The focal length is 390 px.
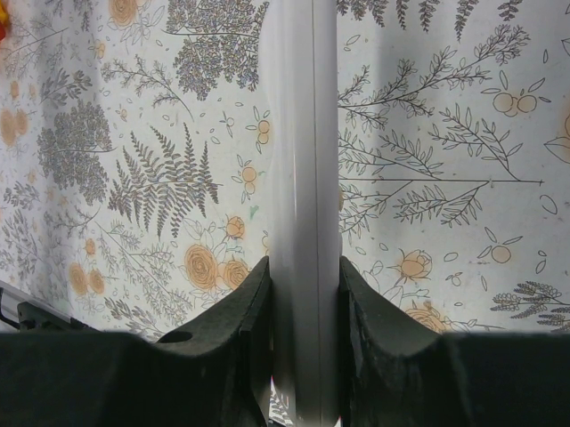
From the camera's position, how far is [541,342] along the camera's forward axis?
1.22 inches

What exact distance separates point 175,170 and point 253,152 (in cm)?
8.8

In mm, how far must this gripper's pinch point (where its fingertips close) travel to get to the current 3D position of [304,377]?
51

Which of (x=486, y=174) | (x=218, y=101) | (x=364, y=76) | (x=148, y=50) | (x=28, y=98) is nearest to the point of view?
(x=486, y=174)

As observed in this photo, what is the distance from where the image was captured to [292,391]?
0.352 feet

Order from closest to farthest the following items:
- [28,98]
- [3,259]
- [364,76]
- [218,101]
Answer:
[364,76] < [218,101] < [28,98] < [3,259]

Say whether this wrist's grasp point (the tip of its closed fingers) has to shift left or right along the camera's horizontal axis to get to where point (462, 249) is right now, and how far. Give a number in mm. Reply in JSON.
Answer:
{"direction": "right", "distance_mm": 89}

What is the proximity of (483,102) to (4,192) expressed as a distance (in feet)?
1.958

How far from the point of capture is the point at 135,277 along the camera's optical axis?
0.390 metres

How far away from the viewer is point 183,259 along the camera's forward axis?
0.343 metres

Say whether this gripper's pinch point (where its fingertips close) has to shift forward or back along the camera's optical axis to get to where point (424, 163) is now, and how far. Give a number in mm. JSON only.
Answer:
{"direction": "forward", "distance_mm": 61}

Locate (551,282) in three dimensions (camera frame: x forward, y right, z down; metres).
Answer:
(0.182, 0.133, 0.034)

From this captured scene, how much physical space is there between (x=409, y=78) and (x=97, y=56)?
30.3 cm

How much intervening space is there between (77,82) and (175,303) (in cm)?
24.5

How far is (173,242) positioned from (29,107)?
10.79 inches

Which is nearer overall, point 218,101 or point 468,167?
point 468,167

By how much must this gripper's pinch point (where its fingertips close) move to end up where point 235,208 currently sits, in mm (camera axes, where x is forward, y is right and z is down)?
(149, -45, -24)

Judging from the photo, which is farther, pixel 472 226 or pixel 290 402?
pixel 472 226

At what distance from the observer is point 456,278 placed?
20.9cm

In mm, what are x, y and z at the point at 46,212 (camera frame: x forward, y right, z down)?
(480, -287, -2)

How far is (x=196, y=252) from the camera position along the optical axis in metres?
0.331

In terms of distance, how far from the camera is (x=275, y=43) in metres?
0.098

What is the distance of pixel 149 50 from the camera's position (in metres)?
0.328

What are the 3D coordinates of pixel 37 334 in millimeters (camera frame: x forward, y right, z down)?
(35, -22, 11)

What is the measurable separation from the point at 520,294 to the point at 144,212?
1.013 feet

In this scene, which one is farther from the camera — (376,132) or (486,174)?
(376,132)

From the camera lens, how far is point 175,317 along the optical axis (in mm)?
361
